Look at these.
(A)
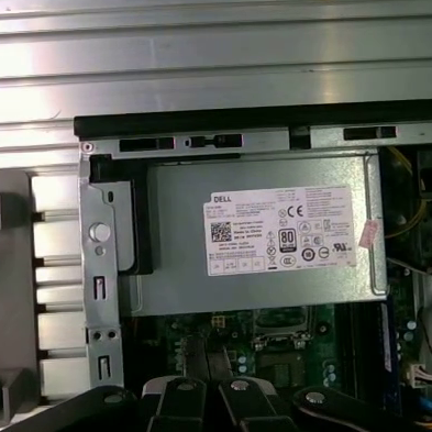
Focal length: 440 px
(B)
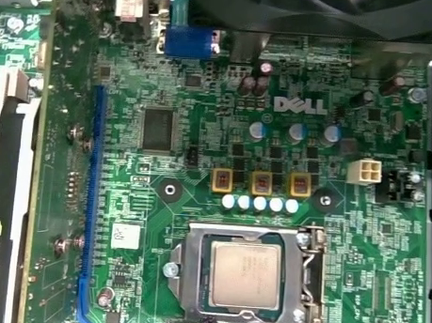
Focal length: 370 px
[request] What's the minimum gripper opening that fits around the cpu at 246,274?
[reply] 3.2 cm
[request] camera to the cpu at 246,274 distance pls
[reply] 17.2 cm
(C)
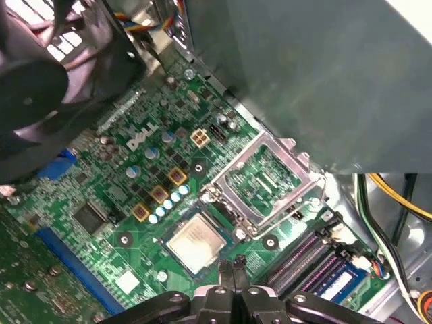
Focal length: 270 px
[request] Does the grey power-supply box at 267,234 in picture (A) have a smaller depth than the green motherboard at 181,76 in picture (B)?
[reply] no
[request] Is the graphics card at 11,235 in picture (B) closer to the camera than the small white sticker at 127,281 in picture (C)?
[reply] yes
